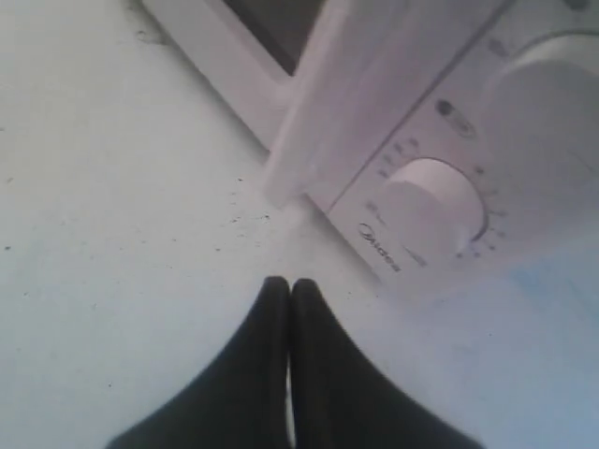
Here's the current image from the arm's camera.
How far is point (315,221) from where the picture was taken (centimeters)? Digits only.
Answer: 32.7
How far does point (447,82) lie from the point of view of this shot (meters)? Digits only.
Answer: 0.173
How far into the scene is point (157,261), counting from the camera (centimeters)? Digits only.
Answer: 28.8
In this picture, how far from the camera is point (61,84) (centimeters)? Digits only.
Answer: 32.5
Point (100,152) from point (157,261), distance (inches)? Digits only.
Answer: 3.4
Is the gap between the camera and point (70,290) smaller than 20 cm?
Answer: No
